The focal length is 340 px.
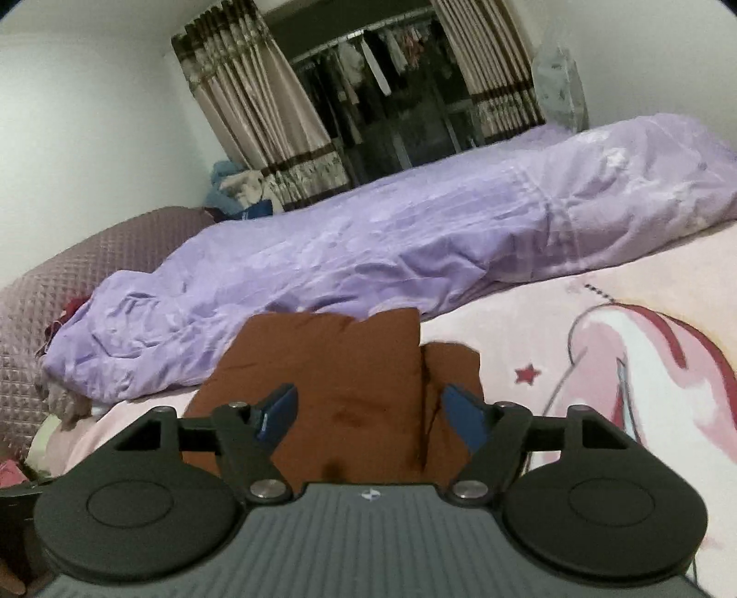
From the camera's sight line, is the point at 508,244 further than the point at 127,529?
Yes

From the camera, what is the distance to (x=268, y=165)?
2264 mm

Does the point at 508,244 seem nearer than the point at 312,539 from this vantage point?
No

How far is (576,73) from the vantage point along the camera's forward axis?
154.5cm

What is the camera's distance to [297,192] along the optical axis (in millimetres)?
2300

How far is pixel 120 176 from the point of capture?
1713 mm

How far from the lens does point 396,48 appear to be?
2.363m

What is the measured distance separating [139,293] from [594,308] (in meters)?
1.153

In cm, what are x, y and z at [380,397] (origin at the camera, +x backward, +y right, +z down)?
(-20.6, 0.6, 5.6)

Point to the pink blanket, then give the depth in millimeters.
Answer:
(622, 359), 254 millimeters

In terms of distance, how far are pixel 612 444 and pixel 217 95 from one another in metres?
3.030

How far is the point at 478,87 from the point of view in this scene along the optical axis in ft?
6.345

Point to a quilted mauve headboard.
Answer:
(69, 285)

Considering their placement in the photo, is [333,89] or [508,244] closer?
[508,244]

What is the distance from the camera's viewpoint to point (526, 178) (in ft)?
1.816

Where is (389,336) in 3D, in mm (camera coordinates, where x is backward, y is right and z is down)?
(-275, 15, 24)

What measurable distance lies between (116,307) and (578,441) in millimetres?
1120

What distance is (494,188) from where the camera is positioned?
571 millimetres

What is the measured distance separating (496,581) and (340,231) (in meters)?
0.727
